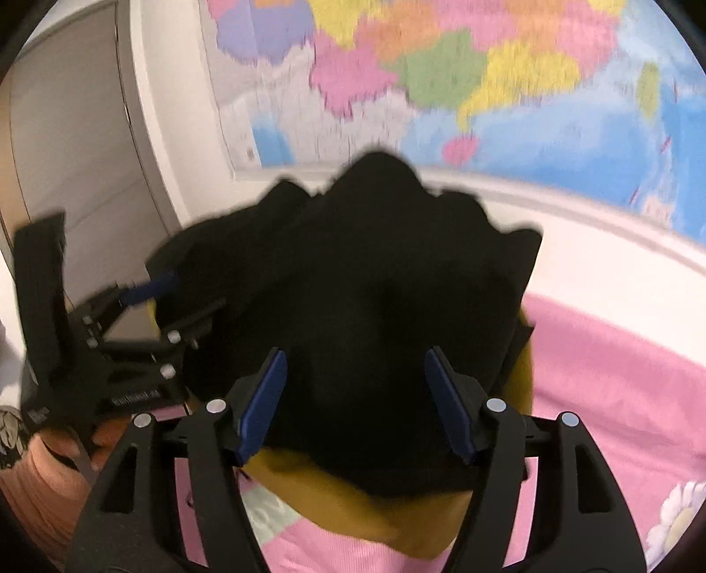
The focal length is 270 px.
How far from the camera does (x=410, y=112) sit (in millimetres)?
187

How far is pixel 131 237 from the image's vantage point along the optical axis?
776 millimetres

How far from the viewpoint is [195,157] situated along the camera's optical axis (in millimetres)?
569

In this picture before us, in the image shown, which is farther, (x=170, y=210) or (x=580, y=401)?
(x=170, y=210)

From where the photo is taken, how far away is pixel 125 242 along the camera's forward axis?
76.1cm

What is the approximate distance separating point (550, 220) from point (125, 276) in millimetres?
1236

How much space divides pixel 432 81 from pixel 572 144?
0.110m

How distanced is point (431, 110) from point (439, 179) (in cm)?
6.0

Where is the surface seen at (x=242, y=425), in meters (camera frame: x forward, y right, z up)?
(0.064, -0.032, -0.039)

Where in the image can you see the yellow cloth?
[353, 506]

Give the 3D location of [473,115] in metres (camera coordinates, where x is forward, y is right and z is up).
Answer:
(0.155, 0.083, 0.123)

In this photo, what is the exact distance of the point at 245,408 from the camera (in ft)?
0.230

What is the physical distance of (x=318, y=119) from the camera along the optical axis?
254 mm

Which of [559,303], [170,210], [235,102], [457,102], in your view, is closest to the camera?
[457,102]

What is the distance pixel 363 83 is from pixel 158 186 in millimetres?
1030

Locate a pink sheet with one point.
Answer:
(595, 375)

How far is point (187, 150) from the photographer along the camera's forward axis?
1.901 ft

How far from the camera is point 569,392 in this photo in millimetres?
177

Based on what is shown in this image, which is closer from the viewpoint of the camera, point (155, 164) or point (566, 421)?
point (566, 421)
